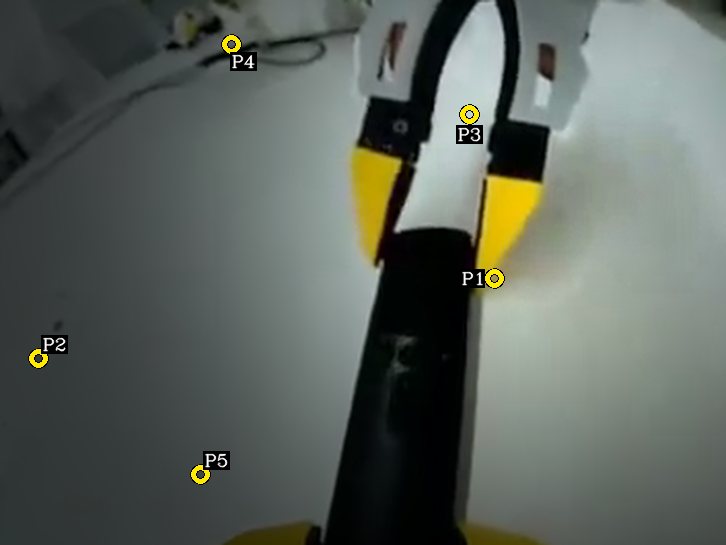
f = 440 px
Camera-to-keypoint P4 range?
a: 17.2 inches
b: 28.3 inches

b: 28.3 inches

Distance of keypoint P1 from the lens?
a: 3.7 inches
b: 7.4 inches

b: 7.4 inches

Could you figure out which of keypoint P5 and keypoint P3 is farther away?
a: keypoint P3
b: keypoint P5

a: keypoint P3

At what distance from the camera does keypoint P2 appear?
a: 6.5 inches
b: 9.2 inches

b: 9.2 inches

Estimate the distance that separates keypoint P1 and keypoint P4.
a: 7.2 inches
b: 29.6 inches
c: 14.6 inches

b: 29.6 inches

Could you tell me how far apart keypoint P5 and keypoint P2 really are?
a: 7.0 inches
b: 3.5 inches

a: 7.0 inches

